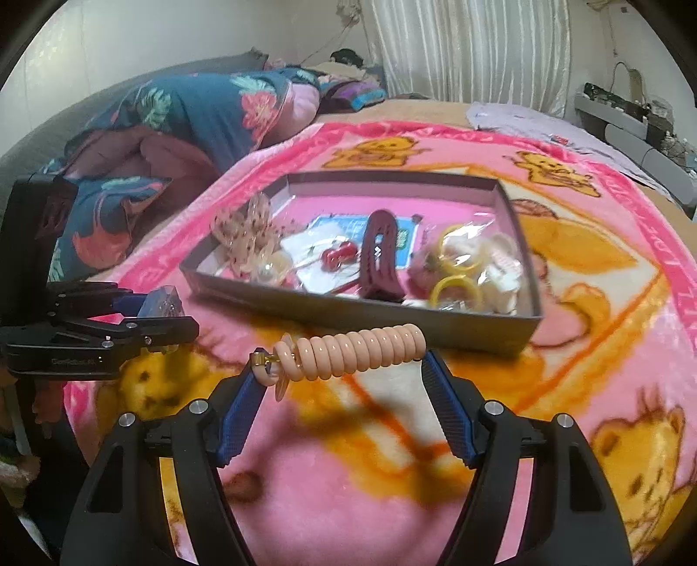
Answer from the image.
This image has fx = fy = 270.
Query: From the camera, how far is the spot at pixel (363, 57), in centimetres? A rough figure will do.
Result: 193 centimetres
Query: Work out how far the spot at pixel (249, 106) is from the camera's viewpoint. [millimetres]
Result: 486 millimetres
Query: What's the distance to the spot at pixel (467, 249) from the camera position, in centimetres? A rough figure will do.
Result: 17 centimetres
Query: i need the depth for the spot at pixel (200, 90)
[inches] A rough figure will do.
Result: 15 inches
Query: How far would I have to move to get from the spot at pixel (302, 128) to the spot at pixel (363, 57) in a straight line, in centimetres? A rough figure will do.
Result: 209 centimetres
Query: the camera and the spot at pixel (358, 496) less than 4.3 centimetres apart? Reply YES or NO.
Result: NO
